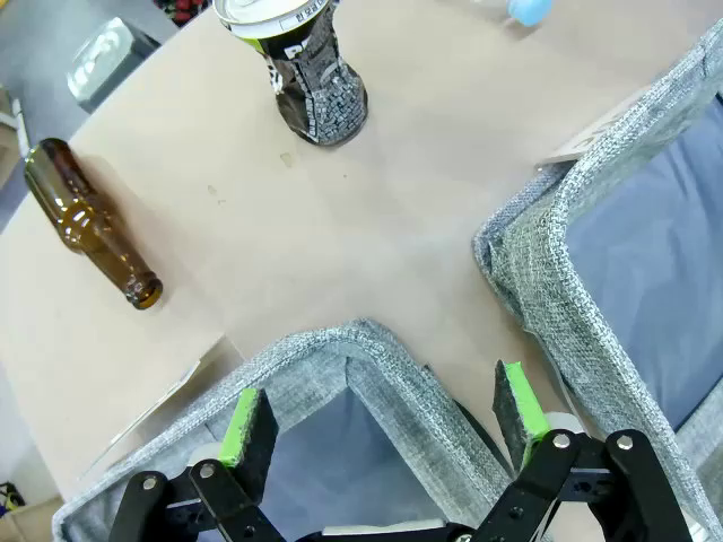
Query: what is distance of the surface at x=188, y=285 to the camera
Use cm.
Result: 27.2 cm.
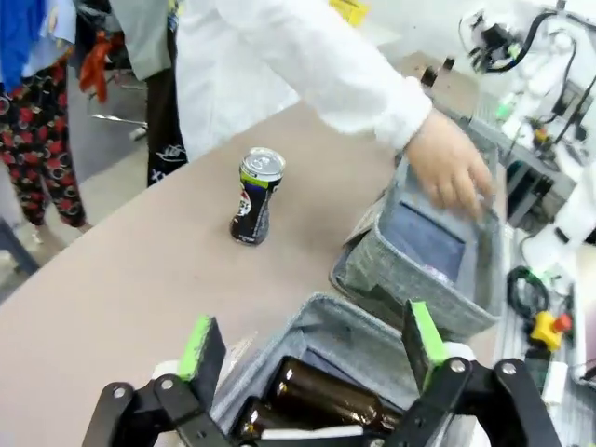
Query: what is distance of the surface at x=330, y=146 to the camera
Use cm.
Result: 70.8 cm.
